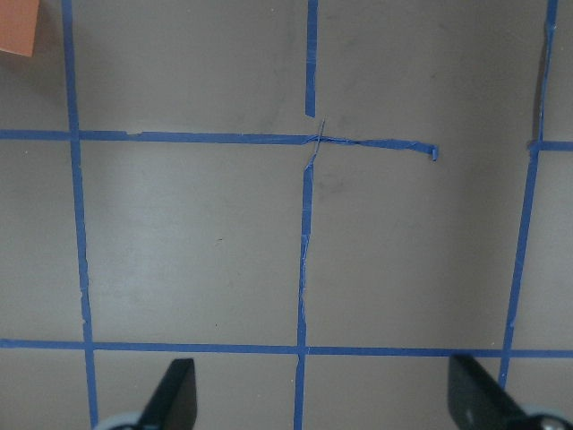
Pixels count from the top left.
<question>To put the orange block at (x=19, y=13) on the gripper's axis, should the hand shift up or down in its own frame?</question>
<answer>The gripper should go up.</answer>
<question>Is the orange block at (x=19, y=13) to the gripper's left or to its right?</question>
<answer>Confirmed: left.</answer>
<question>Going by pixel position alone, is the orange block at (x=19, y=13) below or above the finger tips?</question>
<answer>The orange block at (x=19, y=13) appears above the finger tips in the image.</answer>
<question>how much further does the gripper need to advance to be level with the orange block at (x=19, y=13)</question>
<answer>The orange block at (x=19, y=13) is 244 millimetres ahead.</answer>
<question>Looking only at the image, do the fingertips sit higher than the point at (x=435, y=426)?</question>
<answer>Yes.</answer>
